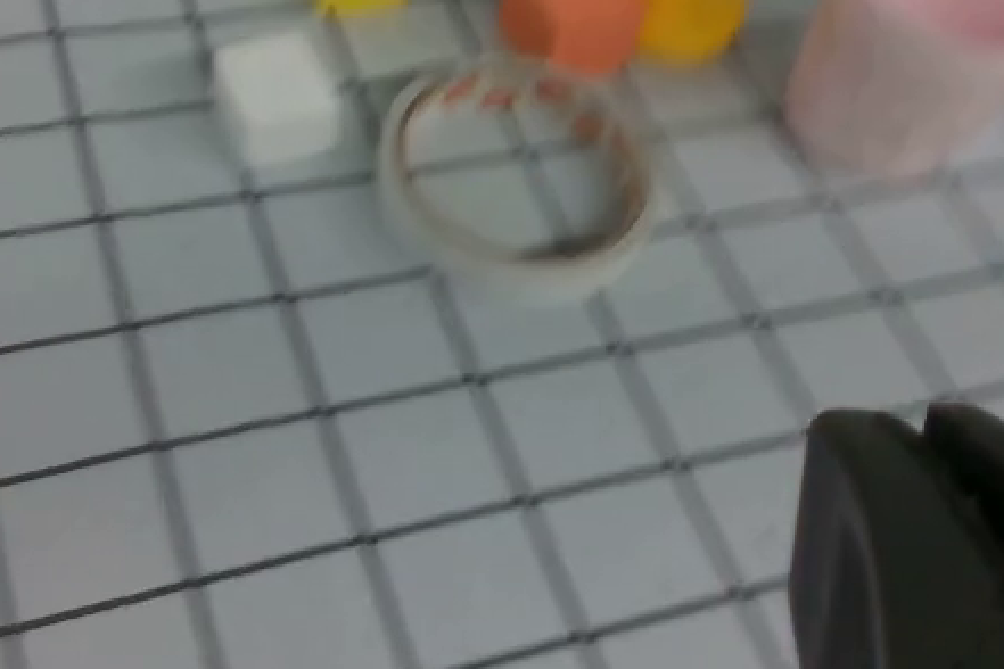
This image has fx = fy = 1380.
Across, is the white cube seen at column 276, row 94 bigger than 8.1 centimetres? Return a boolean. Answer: False
